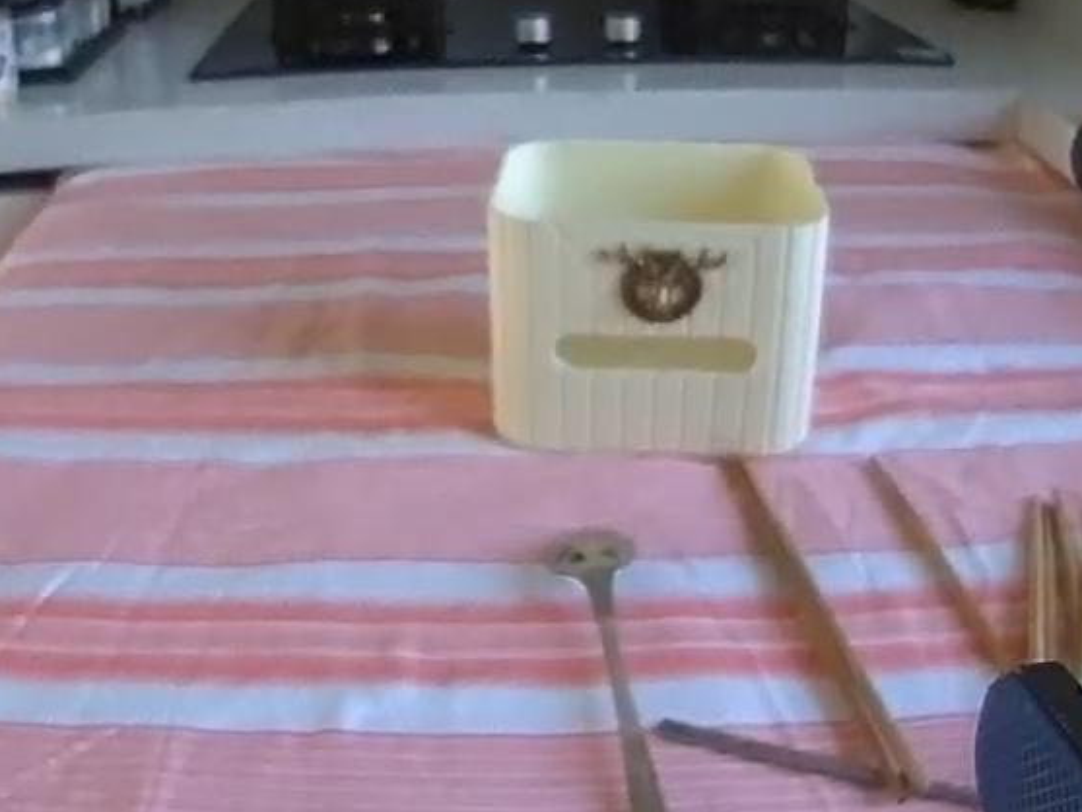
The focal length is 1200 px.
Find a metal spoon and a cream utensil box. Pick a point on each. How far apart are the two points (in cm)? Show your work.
Metal spoon: pixel (591, 554), depth ≈ 51.2 cm
Cream utensil box: pixel (655, 274), depth ≈ 54.4 cm
Difference across the image ≈ 12.7 cm
Depth difference = 54.4 − 51.2 = 3.2 cm
Total distance = √(difference across the image² + depth difference²) = √(12.7² + 3.2²) = 13.1 cm
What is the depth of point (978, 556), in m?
0.49
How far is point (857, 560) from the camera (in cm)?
50.0
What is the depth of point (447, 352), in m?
0.69
